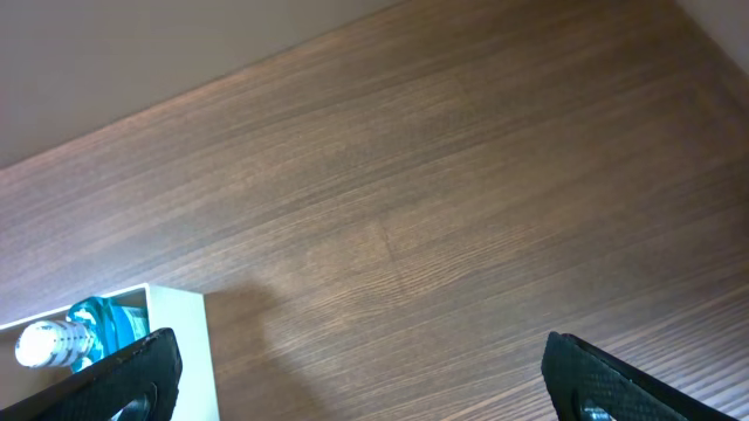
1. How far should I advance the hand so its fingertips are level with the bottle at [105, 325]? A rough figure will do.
17 cm
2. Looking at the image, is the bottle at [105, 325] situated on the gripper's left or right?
left
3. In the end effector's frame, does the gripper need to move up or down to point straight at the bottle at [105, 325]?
down
